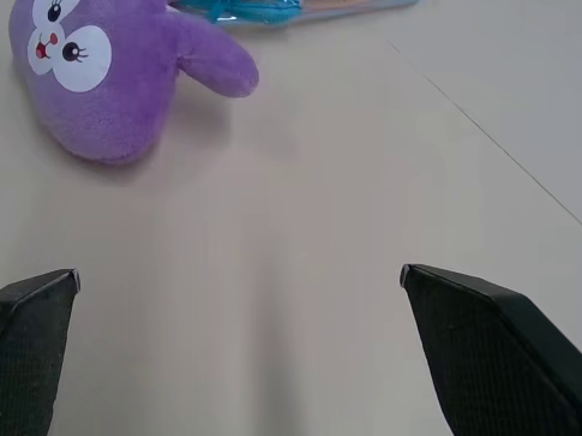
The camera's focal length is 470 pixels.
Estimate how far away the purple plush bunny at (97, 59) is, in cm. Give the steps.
Physical span ~ 7.0 cm
Edges: (30, 93), (187, 15)
Apparent span = sqrt((187 - 30)**2 + (93 - 15)**2) = 175 px
Distance from the camera = focal length * physical span / apparent span = 470 * 7.0 / 175 = 18.8 cm
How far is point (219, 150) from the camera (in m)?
0.232
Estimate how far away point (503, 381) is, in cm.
6.9
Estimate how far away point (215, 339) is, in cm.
17.9
